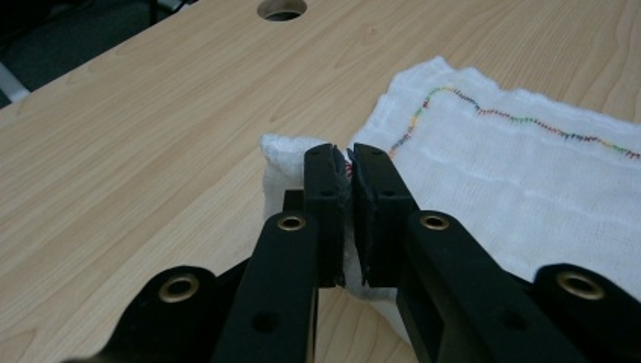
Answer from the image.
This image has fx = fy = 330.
1. Checking: how far is the spot at pixel (538, 50) from my camera right now?
0.271 meters.
2. For the cloth located at (514, 174) and the spot at pixel (244, 38), whose distance to the camera is larger?
The spot at pixel (244, 38).
3. Guess how far the spot at pixel (467, 176) is from the lens.
0.195 meters.
4. From this vantage point, how far off is the spot at pixel (233, 289)?
0.068 meters.
5. The spot at pixel (244, 38) from the cloth located at (514, 174), distance?
0.246 meters.
